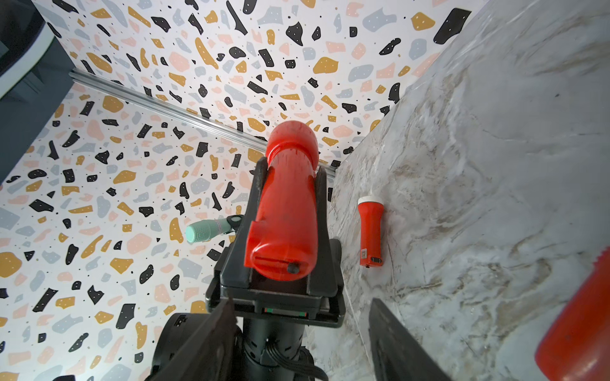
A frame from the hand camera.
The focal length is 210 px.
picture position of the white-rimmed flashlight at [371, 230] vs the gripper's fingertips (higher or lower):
higher
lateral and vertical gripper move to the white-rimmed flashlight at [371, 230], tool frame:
right 13 centimetres, down 15 centimetres
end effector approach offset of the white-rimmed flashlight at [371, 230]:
25 centimetres
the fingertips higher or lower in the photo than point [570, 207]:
lower
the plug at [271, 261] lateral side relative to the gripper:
left
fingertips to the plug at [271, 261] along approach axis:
2 centimetres
